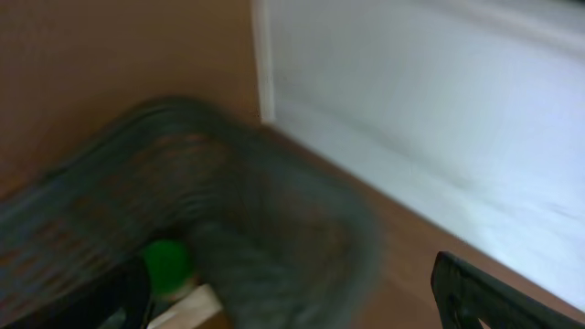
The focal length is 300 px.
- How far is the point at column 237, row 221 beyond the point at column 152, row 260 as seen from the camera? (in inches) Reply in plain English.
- Around 3.2 inches deeper.
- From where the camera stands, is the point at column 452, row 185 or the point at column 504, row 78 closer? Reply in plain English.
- The nearer one is the point at column 504, row 78.
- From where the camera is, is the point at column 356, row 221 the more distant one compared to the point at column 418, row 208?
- no
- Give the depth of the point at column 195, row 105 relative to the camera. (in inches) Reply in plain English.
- That's 13.1 inches.
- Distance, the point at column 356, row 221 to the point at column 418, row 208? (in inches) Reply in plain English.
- About 15.1 inches, straight-line.
